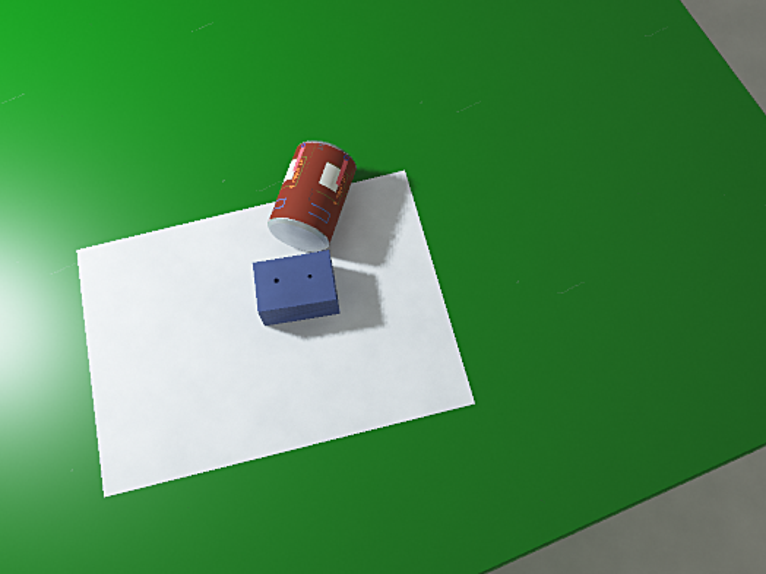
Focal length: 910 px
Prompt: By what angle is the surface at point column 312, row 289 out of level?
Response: 0°.

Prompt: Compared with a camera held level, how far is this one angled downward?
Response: 68°.

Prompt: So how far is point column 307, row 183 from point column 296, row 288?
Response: 5 in.

